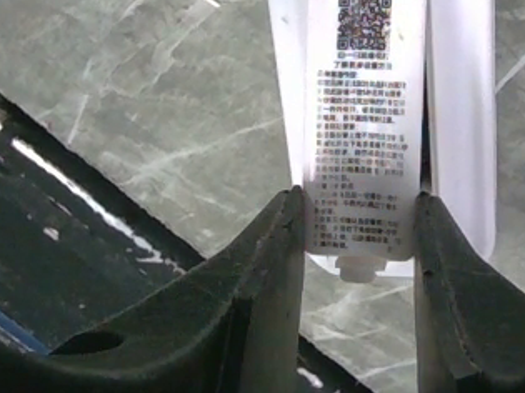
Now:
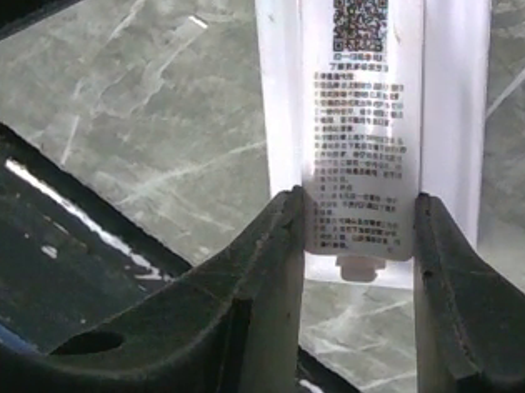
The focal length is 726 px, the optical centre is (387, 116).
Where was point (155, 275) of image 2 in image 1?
[157, 258]
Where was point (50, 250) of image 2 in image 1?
[52, 232]
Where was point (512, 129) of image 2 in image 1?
[514, 111]
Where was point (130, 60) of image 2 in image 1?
[142, 39]
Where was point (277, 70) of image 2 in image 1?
[289, 42]
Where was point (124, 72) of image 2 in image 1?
[135, 51]
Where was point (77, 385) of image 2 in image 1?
on the gripper
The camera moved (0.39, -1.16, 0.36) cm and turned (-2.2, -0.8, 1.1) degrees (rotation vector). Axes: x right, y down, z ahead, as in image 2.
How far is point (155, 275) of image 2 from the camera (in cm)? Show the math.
In image 1: (157, 258)
Lens distortion: small
With the camera's turn undone = (157, 258) rotated by (2.2, 0.8, -1.1) degrees = (172, 233)
Shift in y = 233 - 275 = -42 px
Pixels from centre = 233 - 116 = 117 px
Depth = (focal length * move down - pixels from centre * move ahead) / shift = (726 * (-1.16) - 117 * 0.36) / (-42) = (-842.16 - 42.12) / (-42) = -884.28 / (-42) = 21.1 cm
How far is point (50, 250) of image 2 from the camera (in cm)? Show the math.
In image 1: (52, 232)
Lens distortion: small
With the camera's turn undone = (52, 232) rotated by (2.2, 0.8, -1.1) degrees = (68, 209)
Shift in y = 209 - 250 = -41 px
Pixels from centre = 209 - 116 = 93 px
Depth = (focal length * move down - pixels from centre * move ahead) / shift = (726 * (-1.16) - 93 * 0.36) / (-41) = (-842.16 - 33.48) / (-41) = -875.64 / (-41) = 21.4 cm
